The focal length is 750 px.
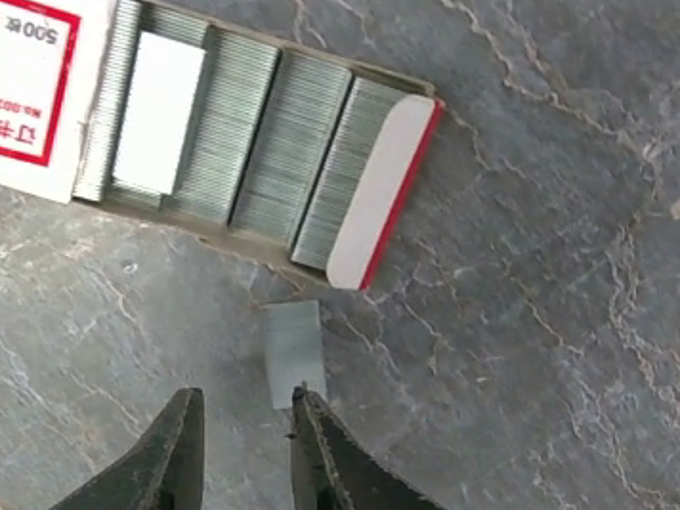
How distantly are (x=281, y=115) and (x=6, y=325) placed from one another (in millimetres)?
74

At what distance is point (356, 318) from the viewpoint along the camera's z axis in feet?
0.519

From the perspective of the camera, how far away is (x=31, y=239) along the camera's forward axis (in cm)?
14.7

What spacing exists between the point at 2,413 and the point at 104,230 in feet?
0.168

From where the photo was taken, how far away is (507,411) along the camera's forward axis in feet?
0.554

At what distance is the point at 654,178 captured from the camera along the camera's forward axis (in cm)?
15.3

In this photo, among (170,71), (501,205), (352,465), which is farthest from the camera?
(501,205)

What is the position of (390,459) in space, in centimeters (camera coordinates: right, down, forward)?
(1.1, 4.7, 17.1)

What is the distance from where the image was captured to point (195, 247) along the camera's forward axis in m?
0.150

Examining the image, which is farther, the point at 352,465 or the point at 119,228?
the point at 119,228

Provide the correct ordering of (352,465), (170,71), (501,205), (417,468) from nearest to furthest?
(352,465) → (170,71) → (501,205) → (417,468)

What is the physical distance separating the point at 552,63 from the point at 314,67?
4.4 cm

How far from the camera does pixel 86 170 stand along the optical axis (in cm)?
13.3

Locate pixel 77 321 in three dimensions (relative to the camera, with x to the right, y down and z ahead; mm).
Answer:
(-56, 14, 153)

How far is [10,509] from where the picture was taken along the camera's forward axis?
0.169m

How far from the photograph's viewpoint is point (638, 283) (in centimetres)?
16.0

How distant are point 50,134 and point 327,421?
0.069 meters

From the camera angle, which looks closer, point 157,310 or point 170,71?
point 170,71

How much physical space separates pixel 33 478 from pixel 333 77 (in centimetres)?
11.4

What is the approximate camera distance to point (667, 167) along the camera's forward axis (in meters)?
0.152

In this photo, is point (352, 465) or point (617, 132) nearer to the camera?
point (352, 465)

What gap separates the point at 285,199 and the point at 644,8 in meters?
0.072

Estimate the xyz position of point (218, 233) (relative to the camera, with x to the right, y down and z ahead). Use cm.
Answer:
(-2.3, -0.4, 14.2)
